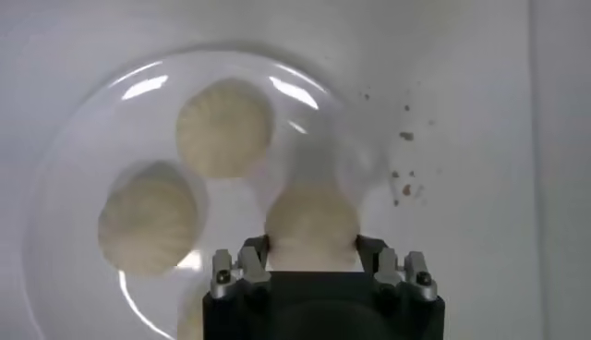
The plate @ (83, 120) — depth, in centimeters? about 28.9 centimeters
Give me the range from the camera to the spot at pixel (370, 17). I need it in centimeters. about 34.0 centimeters
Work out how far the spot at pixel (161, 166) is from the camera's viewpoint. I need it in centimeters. about 29.7 centimeters
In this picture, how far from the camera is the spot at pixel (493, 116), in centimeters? about 36.1 centimeters
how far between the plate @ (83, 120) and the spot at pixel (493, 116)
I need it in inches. about 17.7 inches
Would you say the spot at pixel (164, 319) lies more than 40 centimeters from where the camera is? nope
